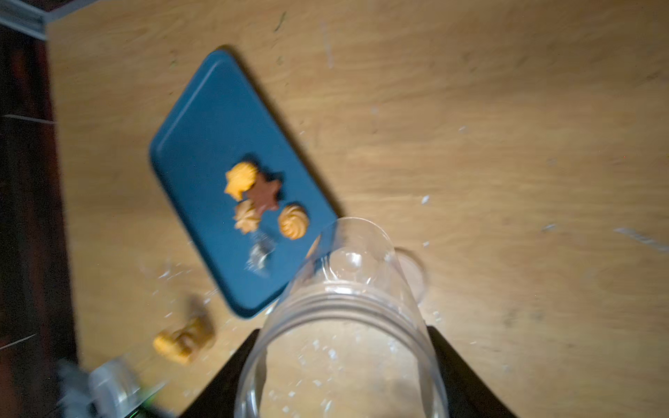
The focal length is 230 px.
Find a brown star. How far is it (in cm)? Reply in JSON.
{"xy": [261, 193], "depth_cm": 30.2}
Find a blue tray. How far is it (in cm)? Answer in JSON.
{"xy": [219, 129], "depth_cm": 33.7}
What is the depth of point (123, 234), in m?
0.444
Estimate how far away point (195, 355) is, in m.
0.360
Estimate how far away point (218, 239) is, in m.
0.357
